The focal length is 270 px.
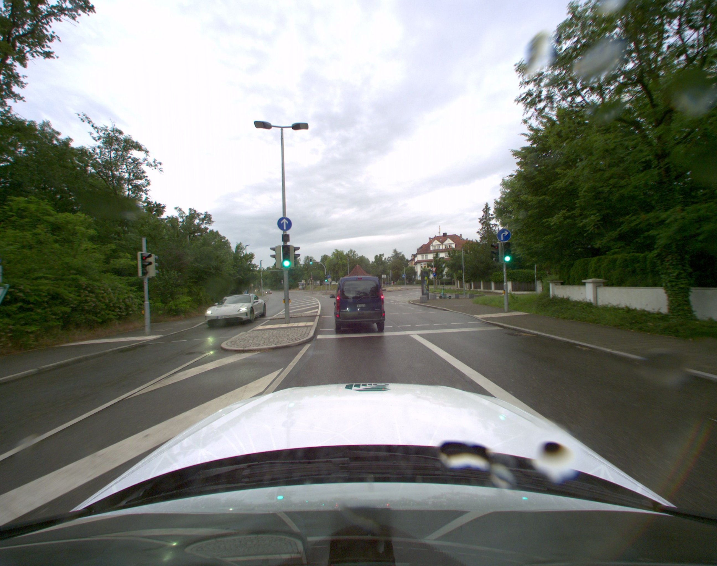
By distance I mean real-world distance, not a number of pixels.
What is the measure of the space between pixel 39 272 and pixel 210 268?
10.1 metres

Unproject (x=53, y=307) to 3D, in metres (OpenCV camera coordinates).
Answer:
(-11.44, 0.95, 9.89)

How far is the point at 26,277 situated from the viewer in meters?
9.25

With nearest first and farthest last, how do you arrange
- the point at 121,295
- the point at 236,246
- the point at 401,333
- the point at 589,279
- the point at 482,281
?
the point at 401,333 < the point at 589,279 < the point at 121,295 < the point at 236,246 < the point at 482,281

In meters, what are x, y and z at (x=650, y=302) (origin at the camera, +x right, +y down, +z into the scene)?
(8.28, 0.61, 7.73)

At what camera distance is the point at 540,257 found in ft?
41.1

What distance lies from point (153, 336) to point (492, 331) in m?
12.1

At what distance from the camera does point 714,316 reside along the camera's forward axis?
631 cm

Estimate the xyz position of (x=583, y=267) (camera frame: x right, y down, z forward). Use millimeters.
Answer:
(8745, -535, 10667)

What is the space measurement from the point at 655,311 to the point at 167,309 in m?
21.8

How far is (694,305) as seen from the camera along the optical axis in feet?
22.0

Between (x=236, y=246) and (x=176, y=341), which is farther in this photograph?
(x=236, y=246)

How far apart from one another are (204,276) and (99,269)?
8.93 meters

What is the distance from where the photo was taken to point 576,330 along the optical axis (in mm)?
7294

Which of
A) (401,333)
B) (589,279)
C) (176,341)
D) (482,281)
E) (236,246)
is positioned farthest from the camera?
(482,281)

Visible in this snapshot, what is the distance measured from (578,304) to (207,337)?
1343 centimetres

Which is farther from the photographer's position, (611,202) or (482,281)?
(482,281)

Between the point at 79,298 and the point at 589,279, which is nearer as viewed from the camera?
the point at 589,279

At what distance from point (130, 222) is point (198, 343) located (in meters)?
22.8

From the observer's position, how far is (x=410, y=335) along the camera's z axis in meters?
7.78

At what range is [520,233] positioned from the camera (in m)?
13.3

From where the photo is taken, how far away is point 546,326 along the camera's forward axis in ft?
27.1

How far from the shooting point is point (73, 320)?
414 inches
